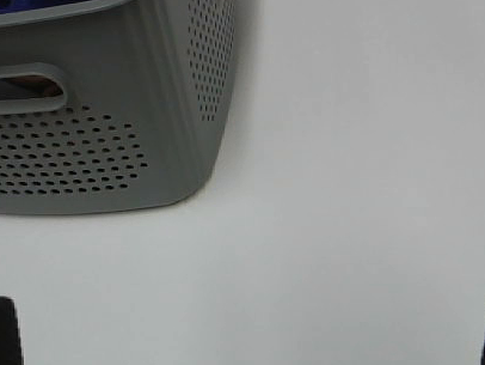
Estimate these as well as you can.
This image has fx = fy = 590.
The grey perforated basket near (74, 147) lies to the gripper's left.
